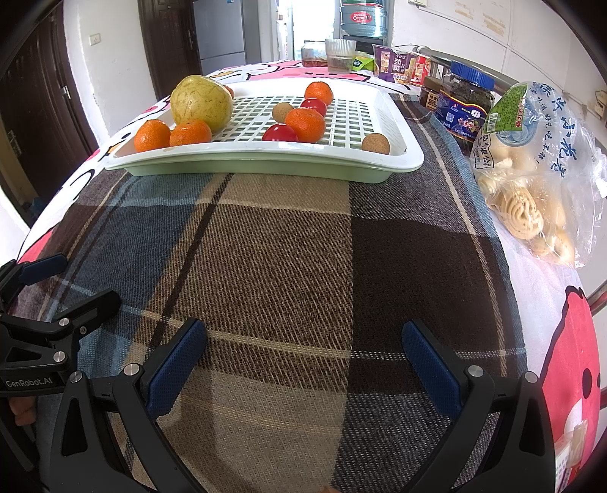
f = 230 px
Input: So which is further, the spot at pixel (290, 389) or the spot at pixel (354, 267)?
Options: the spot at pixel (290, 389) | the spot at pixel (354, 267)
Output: the spot at pixel (354, 267)
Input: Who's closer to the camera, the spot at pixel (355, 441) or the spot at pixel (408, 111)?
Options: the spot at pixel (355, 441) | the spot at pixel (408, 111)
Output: the spot at pixel (355, 441)
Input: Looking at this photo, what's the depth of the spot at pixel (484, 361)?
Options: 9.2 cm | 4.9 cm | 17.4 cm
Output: 9.2 cm
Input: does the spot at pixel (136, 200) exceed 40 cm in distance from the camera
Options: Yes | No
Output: No
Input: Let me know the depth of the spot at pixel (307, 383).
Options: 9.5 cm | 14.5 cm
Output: 9.5 cm
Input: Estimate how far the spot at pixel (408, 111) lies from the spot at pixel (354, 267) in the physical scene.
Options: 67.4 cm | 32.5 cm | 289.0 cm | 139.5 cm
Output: 32.5 cm
